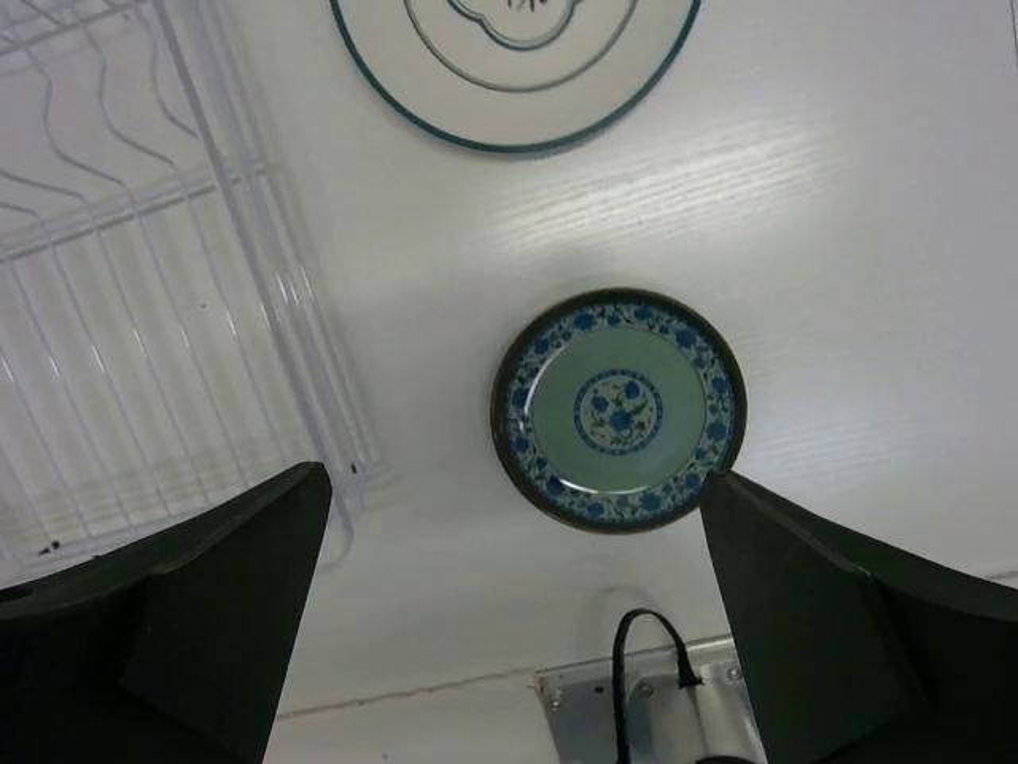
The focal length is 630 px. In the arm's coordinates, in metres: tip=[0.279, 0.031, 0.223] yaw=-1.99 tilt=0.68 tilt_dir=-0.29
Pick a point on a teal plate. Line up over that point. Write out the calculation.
Teal plate: at (621, 393)
Going straight down, the gripper lands at: (552, 356)
Gap right in the picture ≈ 0.042 m
Gap up in the picture ≈ -0.024 m
Picture right, in the arm's axes = (cos(yaw), sin(yaw)) = (cos(-1.99), sin(-1.99)) = (-0.407, -0.913)
Picture up, in the arm's axes = (-sin(yaw), cos(yaw)) = (0.913, -0.407)
Move = gap right × picture right + gap up × picture up = 0.042 × (-0.407, -0.913) + (-0.024) × (0.913, -0.407) = (-0.039, -0.029) m
Target = tip + move = (0.279, 0.031) + (-0.039, -0.029) = (0.240, 0.002) m
Distance to move = √((-0.039)² + (-0.029)²) = 0.049 m
Lined up before moving (within 0.02 m)? 0.049 ≥ 0.02, so no
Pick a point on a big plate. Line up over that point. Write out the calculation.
Big plate: at (497, 75)
Going straight down, the gripper lands at: (552, 356)
Gap right in the picture ≈ -0.031 m
Gap up in the picture ≈ 0.159 m
Picture right, in the arm's axes = (cos(yaw), sin(yaw)) = (cos(-1.99), sin(-1.99)) = (-0.407, -0.913)
Picture up, in the arm's axes = (-sin(yaw), cos(yaw)) = (0.913, -0.407)
Move = gap right × picture right + gap up × picture up = -0.031 × (-0.407, -0.913) + 0.159 × (0.913, -0.407) = (0.158, -0.036) m
Target = tip + move = (0.279, 0.031) + (0.158, -0.036) = (0.437, -0.005) m
Distance to move = √(0.158² + (-0.036)²) = 0.162 m
Lined up before moving (within 0.02 m)? 0.162 ≥ 0.02, so no
